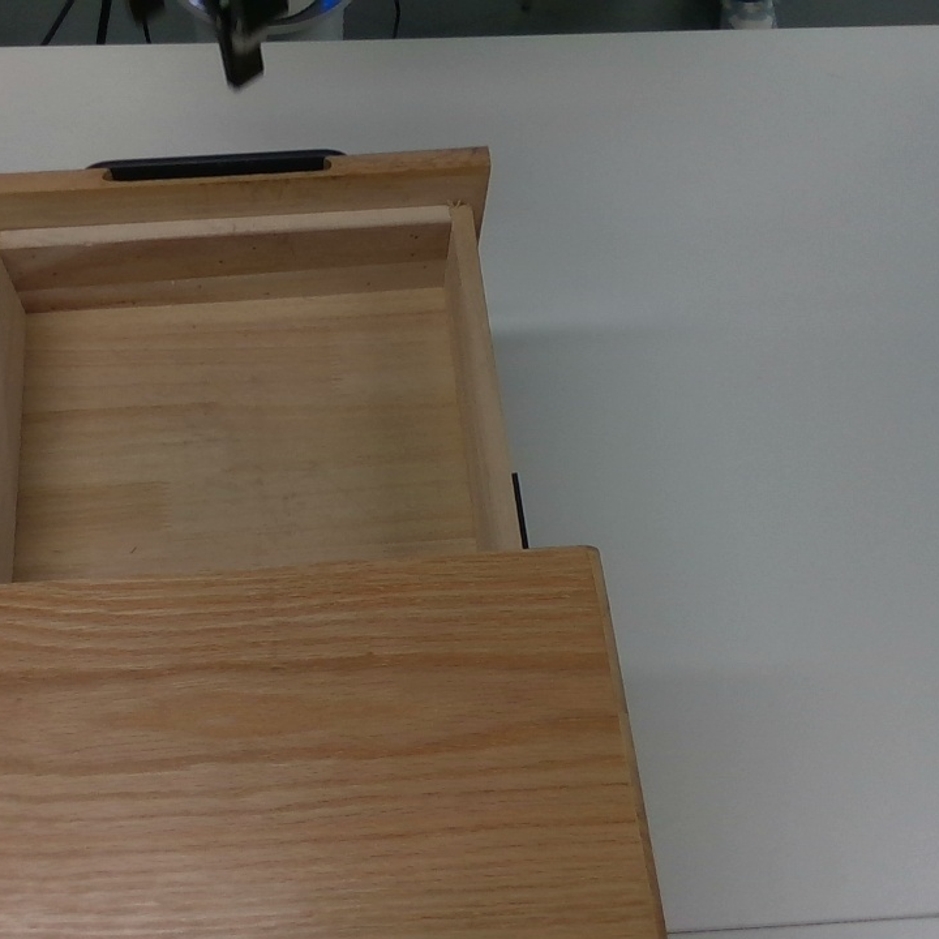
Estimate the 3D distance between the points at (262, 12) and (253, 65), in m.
0.04
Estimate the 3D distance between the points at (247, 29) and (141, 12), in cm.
12.0
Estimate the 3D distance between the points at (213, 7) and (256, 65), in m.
0.04
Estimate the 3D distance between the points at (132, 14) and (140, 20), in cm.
0.5
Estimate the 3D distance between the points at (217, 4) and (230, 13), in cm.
1.2
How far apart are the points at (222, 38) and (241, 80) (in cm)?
2.7
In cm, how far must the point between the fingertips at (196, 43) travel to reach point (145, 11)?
4.0
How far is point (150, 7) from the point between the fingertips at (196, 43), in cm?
4.0
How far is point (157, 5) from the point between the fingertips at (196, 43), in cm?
4.1
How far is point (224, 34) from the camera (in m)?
0.60
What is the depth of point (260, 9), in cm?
57.7
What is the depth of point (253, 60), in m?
0.62
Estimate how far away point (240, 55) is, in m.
0.61
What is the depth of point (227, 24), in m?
0.59
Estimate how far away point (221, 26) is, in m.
0.59
